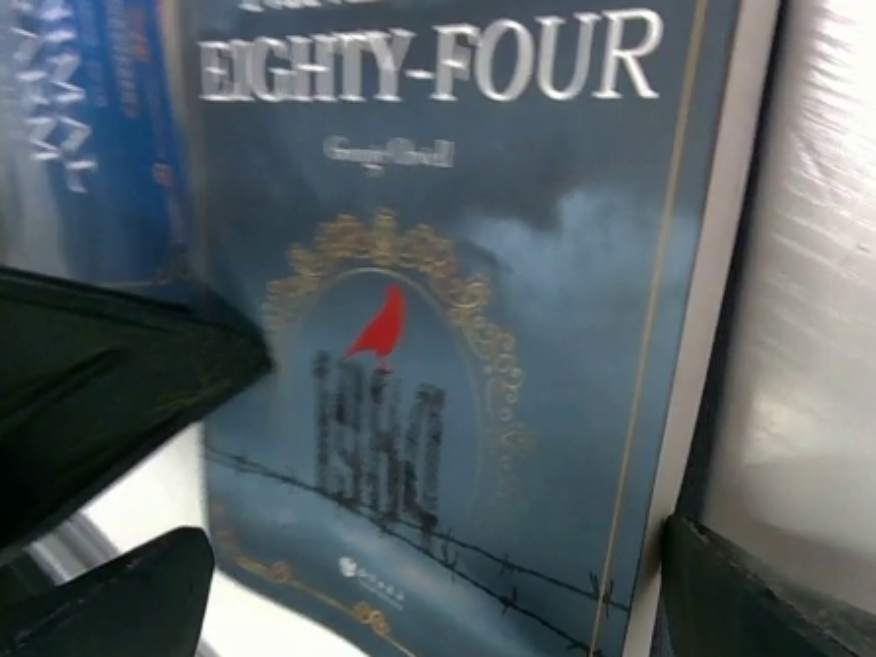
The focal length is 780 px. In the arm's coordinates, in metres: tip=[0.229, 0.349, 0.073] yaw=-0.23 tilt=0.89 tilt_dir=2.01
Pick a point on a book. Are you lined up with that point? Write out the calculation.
Book: at (469, 176)
Spot straight below the gripper: (484, 519)
Error right in the image ≈ 0.001 m
Error up in the image ≈ 0.068 m
Image right, in the arm's axes = (cos(yaw), sin(yaw)) = (cos(-0.23), sin(-0.23)) = (0.974, -0.228)
Image up, in the arm's axes = (-sin(yaw), cos(yaw)) = (0.228, 0.974)
Move = error right × image right + error up × image up = 0.001 × (0.974, -0.228) + 0.068 × (0.228, 0.974) = (0.016, 0.066) m
New position = tip + move = (0.229, 0.349) + (0.016, 0.066) = (0.245, 0.415) m
Length of the move = √(0.016² + 0.066²) = 0.068 m
Lined up (within 0.02 m)? 0.068 ≥ 0.02, so no
